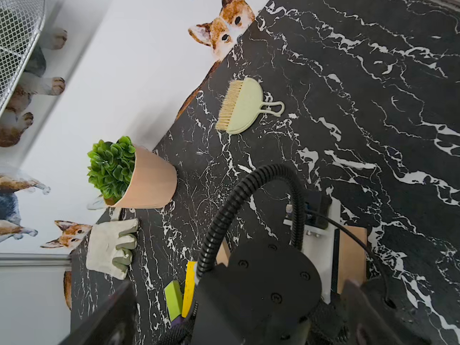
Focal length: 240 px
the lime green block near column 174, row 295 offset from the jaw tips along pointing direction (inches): 9.7
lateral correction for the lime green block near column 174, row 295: left
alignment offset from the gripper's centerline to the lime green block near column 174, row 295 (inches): left by 5.3, down by 13.7
